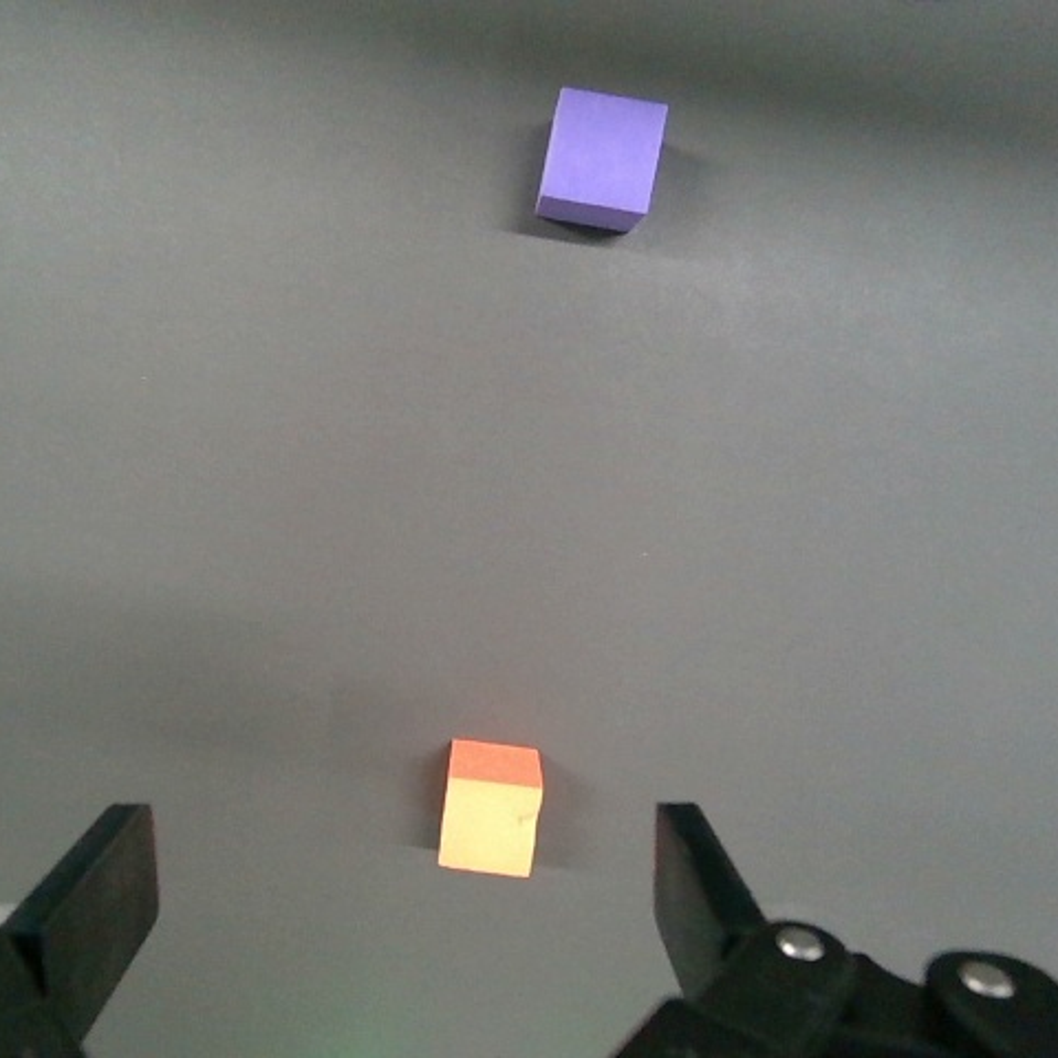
Give me the range from the camera to the purple block near x=607, y=137. No need to be exact. Use a full sentence.
Answer: The purple block near x=607, y=137 lies at roughly 0.47 m from the camera.
Estimate the actual length of the orange block near x=494, y=781. No need to be exact. Use a full sentence.
Answer: Tip to tip, the orange block near x=494, y=781 measures about 0.08 m.
Looking at the orange block near x=494, y=781, how wide is it? No need to be exact. Use a full sentence.
Answer: The real width of the orange block near x=494, y=781 is roughly 0.06 m.
What is the depth value of the orange block near x=494, y=781? No need to be exact. Use a full sentence.
Answer: The orange block near x=494, y=781 has a depth from the camera of 0.54 m.
Can you tell whether the purple block near x=607, y=137 is broader than 0.08 m? Write 1 for yes and 0 for no.
Answer: 0
